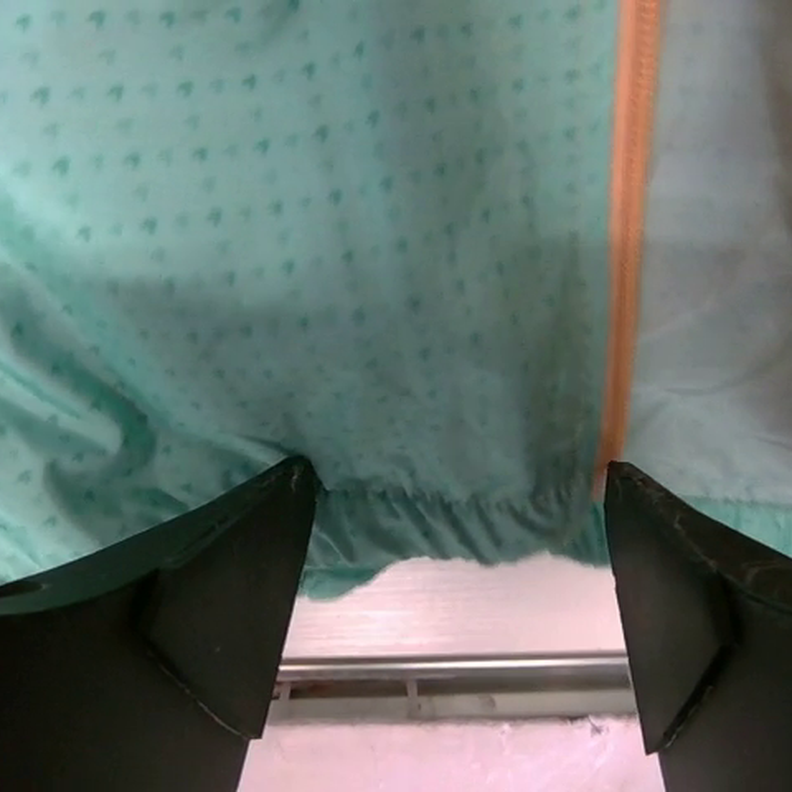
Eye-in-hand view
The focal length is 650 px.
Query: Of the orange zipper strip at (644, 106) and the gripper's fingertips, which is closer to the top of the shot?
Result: The orange zipper strip at (644, 106)
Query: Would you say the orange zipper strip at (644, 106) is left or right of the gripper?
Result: Right
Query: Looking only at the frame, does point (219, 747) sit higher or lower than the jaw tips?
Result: Lower
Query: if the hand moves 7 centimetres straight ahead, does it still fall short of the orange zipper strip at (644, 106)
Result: No
